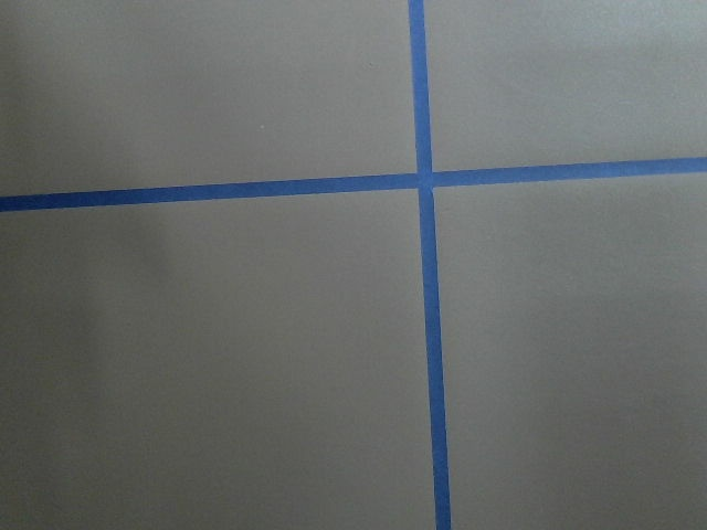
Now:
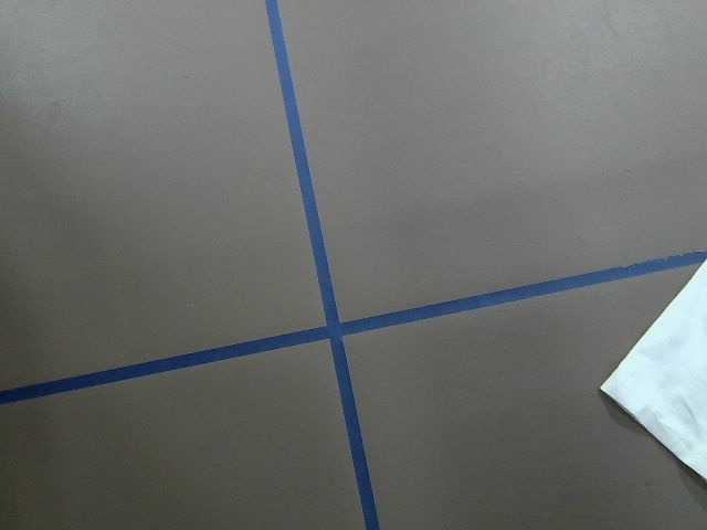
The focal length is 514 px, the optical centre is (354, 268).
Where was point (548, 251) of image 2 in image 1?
[695, 122]
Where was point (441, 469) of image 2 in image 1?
[523, 352]
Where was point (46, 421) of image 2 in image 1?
[86, 235]
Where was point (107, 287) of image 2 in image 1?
[166, 91]
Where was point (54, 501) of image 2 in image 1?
[89, 323]
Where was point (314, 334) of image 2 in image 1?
[401, 180]
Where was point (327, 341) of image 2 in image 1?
[415, 191]
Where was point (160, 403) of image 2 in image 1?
[216, 233]
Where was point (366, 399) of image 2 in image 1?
[450, 262]
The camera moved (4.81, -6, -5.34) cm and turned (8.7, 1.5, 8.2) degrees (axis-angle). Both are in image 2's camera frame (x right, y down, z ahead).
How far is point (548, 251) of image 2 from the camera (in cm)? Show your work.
In image 1: (695, 122)
Lens distortion: small
With the camera's turn undone = (695, 122) rotated by (-8.7, -1.5, -8.2) degrees = (647, 162)
Shift in x = 647 - 548 = 99 px
Pixels from centre = 647 - 354 = 293 px
Depth = (focal length * move right - pixels from centre * move ahead) / shift = (514 * 4.81 - 293 * (-5.34)) / 99 = (2472.34 - (-1564.62)) / 99 = 4036.96 / 99 = 40.8 cm
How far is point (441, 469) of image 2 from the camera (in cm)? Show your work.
In image 1: (523, 352)
Lens distortion: small
With the camera's turn undone = (523, 352) rotated by (-8.7, -1.5, -8.2) degrees = (530, 408)
Shift in x = 530 - 441 = 89 px
Pixels from centre = 530 - 354 = 176 px
Depth = (focal length * move right - pixels from centre * move ahead) / shift = (514 * 4.81 - 176 * (-5.34)) / 89 = (2472.34 - (-939.84)) / 89 = 3412.18 / 89 = 38.3 cm
